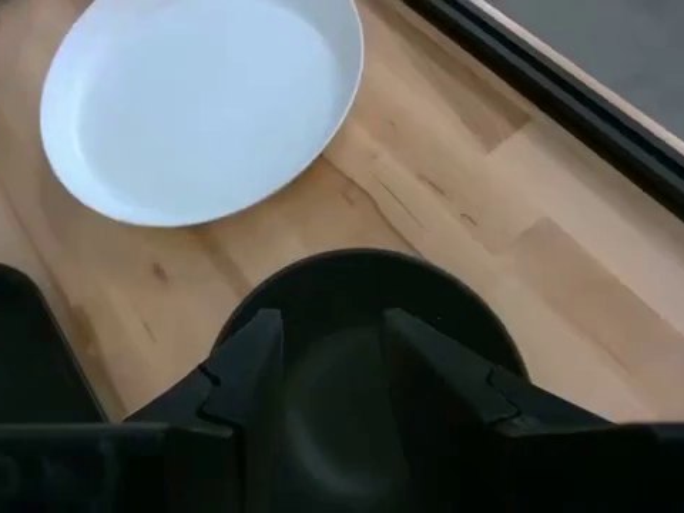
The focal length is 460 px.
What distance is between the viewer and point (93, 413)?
0.923 ft

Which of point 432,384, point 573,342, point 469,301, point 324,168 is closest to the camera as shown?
point 432,384

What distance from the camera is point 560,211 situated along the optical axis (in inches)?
12.12

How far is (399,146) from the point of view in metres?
0.337

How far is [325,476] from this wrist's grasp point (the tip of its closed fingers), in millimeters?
171

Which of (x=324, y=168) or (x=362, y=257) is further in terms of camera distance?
(x=324, y=168)

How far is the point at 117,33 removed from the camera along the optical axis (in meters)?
0.397

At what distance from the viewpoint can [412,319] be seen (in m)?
0.101

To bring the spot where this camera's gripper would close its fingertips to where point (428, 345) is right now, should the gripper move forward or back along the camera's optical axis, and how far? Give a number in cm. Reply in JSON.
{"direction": "back", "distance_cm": 2.2}

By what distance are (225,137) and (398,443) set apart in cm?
25.1

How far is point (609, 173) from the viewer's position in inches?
12.35

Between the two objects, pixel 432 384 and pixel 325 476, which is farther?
pixel 325 476

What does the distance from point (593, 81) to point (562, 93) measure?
2.2cm

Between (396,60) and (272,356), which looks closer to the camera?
(272,356)

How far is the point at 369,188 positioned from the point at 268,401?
26.2 cm

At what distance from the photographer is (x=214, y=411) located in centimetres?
6.0

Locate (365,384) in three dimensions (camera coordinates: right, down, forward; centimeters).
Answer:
(1.3, 7.3, 26.7)

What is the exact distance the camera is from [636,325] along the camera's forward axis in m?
0.280

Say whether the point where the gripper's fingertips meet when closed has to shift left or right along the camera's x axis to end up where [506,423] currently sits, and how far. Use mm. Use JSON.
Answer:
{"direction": "right", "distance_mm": 21}

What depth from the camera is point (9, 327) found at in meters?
0.316

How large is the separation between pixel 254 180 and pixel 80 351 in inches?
6.84

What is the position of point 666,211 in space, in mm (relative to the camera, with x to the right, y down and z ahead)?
(197, -27, 301)

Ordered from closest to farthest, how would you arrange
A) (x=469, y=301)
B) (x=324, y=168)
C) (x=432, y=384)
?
(x=432, y=384) → (x=469, y=301) → (x=324, y=168)

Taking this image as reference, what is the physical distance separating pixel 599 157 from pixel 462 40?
0.132 m

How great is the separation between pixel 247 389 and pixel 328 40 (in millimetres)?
360

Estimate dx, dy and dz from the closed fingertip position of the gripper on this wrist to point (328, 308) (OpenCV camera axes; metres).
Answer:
(-0.008, 0.009, 0.140)

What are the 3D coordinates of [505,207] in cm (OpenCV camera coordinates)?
(10.5, -3.2, 31.3)
